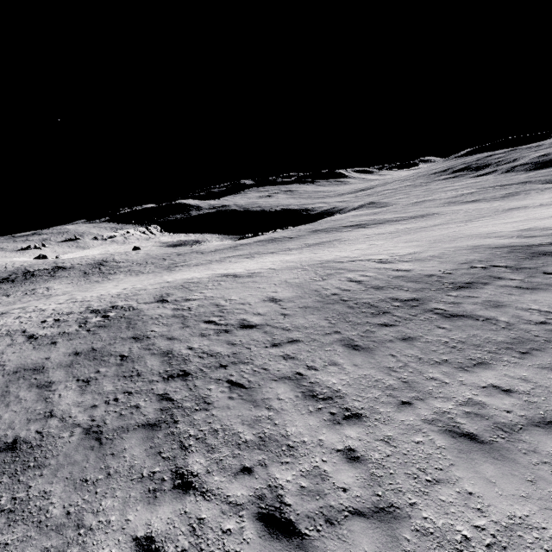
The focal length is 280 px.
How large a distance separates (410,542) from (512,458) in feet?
8.66

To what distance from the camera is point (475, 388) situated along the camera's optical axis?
22.9ft

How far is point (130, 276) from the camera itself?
1729 inches

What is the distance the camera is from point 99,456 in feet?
22.5

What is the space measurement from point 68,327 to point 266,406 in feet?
46.9

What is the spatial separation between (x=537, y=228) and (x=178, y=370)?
25.6 m

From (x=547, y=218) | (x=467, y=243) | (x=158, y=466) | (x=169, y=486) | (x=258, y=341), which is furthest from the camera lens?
(x=547, y=218)

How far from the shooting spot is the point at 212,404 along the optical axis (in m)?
7.97

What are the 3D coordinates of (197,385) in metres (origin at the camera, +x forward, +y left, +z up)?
(8.91, 2.55, -3.55)

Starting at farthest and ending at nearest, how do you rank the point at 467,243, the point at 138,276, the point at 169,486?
the point at 138,276 → the point at 467,243 → the point at 169,486

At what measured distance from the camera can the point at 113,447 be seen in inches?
279

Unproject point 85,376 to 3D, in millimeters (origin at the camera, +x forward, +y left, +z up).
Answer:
(10484, 7224, -3817)

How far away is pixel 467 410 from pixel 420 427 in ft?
4.02

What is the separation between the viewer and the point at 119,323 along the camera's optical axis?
1515 cm

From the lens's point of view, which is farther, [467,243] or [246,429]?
[467,243]

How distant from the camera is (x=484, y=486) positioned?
15.8 feet

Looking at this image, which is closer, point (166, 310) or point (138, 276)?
point (166, 310)

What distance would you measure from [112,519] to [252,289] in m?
13.1

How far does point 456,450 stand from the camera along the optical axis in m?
5.52

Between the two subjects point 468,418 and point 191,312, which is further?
point 191,312

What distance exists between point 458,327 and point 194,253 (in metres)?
53.7

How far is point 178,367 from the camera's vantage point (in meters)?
10.1

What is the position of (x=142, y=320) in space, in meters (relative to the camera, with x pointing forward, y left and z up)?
(15.12, 7.30, -2.43)
